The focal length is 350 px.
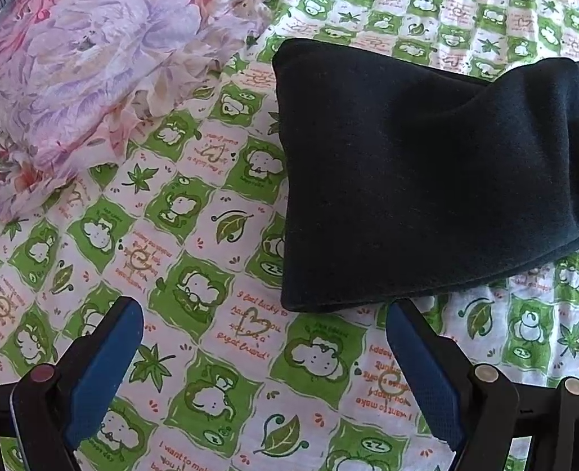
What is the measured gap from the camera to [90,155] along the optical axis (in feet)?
0.684

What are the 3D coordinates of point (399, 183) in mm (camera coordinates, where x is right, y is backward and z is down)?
(51, -154, -23)

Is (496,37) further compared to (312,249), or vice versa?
(496,37)

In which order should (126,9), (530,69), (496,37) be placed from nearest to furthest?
(530,69) < (126,9) < (496,37)

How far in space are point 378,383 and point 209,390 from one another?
86 millimetres

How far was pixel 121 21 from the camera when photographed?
23.9 cm

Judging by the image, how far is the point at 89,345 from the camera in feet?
0.265

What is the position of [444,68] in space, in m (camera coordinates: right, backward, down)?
(0.148, -0.274, -0.151)

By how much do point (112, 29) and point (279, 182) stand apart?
204 mm

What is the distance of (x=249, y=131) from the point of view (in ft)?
0.804

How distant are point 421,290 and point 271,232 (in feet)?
0.325

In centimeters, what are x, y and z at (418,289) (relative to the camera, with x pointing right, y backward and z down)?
(5.6, -14.3, 2.4)

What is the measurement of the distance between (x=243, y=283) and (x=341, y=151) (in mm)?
90

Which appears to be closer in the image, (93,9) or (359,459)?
(359,459)

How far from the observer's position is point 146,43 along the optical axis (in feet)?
0.861

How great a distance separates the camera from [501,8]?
281 mm

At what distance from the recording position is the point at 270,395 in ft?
0.522

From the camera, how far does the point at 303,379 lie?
165 millimetres

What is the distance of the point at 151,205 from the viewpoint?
220 millimetres

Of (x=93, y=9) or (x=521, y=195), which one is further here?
(x=93, y=9)

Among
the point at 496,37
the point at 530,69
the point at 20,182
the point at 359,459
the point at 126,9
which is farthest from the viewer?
the point at 496,37

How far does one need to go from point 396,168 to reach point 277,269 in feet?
0.284

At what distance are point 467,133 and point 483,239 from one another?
0.055 m
